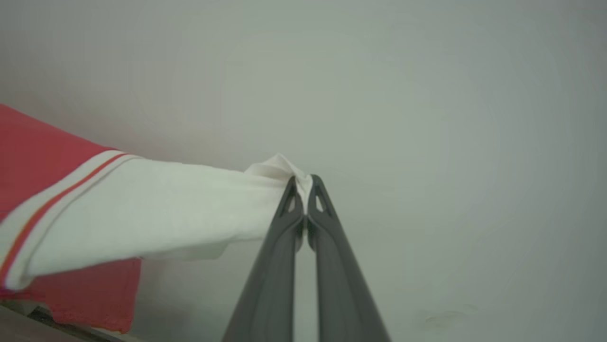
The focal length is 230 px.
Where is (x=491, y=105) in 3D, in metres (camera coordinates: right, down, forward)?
(0.208, -0.069, 0.247)

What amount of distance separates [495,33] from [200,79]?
30.7cm

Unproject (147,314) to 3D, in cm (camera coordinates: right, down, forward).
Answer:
(-27.5, 26.0, 39.8)

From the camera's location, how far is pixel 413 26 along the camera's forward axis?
22.1 centimetres

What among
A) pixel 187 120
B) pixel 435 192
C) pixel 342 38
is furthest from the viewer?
pixel 435 192

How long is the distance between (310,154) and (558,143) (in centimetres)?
29.7

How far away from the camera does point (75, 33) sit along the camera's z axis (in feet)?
0.745

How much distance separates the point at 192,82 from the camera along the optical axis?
0.800ft

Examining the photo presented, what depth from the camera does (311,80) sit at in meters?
0.242

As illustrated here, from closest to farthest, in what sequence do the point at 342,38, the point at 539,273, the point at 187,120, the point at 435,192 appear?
the point at 342,38 → the point at 187,120 → the point at 435,192 → the point at 539,273

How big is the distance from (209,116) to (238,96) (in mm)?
41

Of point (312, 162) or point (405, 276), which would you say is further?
point (405, 276)

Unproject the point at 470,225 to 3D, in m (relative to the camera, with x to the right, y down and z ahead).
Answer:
(0.227, 0.076, 0.304)

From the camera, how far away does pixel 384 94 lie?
0.245 m

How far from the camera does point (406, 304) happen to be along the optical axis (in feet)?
1.201

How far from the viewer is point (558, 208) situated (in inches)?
11.47

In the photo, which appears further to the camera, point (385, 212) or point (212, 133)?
point (385, 212)

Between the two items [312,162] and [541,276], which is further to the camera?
[541,276]

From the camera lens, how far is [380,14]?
218 millimetres

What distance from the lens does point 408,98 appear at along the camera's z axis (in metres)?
0.246

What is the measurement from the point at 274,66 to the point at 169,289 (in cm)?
38.2

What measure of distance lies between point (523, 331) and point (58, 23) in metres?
0.813

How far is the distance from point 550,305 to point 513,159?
0.315m
